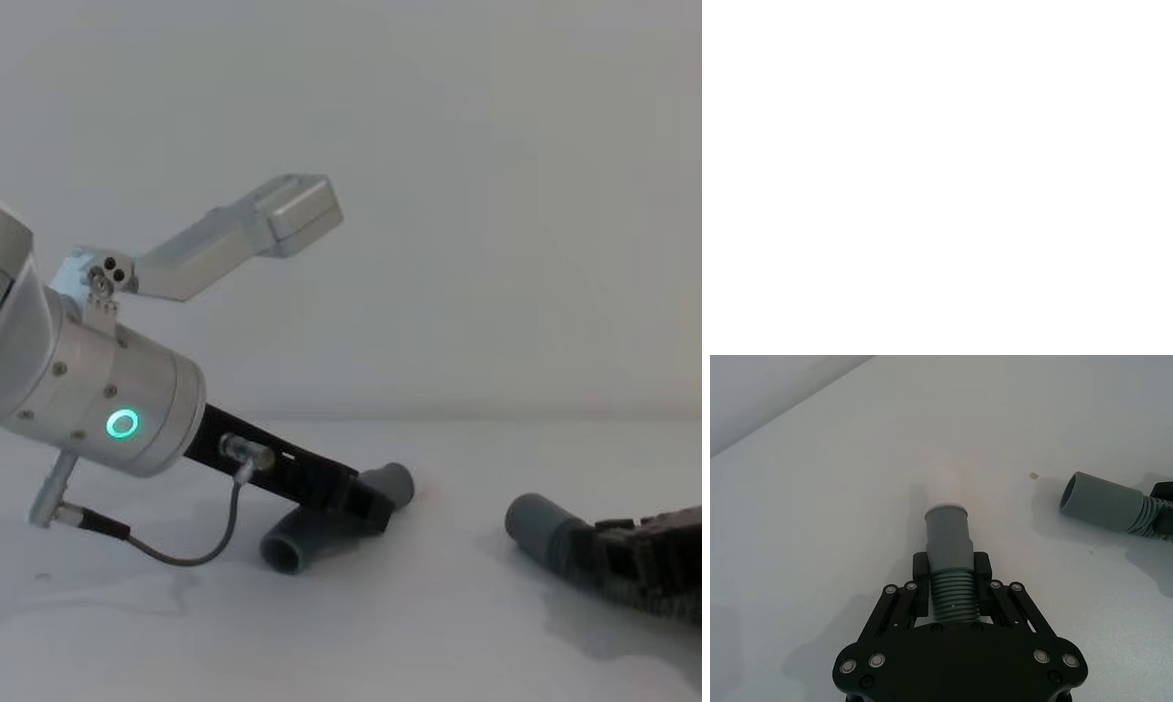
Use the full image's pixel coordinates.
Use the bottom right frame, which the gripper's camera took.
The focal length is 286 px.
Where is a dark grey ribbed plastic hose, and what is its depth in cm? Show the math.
Pixel: (1144, 516)
Opposite edges: (1113, 530), (1127, 487)
Size in the image = sqrt((1127 - 1113)**2 + (530 - 487)**2) = 45 px
Physical size ~ 2.9 cm
Depth = focal length * physical size / size in the image = 286 * 2.9 / 45 = 18.4 cm
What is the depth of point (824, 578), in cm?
15.1
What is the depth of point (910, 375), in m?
0.230
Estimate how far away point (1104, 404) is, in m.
0.254
